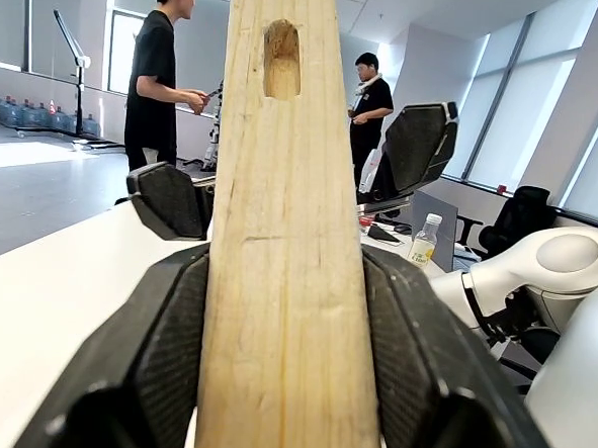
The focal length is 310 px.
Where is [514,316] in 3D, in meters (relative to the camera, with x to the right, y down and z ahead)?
(0.202, 0.087, 0.289)

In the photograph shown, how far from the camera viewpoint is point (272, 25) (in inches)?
4.48

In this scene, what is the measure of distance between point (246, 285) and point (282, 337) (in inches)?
0.62

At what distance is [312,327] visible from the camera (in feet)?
0.234

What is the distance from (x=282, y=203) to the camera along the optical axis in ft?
0.286

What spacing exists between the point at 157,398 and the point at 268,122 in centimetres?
7.8

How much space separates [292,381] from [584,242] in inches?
12.21

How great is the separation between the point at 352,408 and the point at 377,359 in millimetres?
12

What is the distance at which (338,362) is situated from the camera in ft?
0.224

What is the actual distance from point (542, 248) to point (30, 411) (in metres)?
0.538

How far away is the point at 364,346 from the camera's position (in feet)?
0.232

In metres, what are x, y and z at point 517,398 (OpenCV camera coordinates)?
(0.034, 0.027, 0.047)

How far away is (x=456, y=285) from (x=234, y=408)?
1.003 feet

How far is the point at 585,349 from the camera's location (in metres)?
0.221

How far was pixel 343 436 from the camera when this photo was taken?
0.063 m

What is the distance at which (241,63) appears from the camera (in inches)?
4.24

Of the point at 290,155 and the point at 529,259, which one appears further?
the point at 529,259

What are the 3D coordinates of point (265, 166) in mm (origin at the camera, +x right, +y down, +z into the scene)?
(-10, -17, 92)

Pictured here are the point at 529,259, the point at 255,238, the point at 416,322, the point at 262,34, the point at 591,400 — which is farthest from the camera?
the point at 529,259

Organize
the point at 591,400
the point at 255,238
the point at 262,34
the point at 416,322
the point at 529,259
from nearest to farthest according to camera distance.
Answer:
the point at 416,322 < the point at 255,238 < the point at 262,34 < the point at 591,400 < the point at 529,259

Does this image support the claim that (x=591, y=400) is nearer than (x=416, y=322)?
No

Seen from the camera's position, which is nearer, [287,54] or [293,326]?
[293,326]

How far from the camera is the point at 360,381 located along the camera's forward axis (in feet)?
0.221
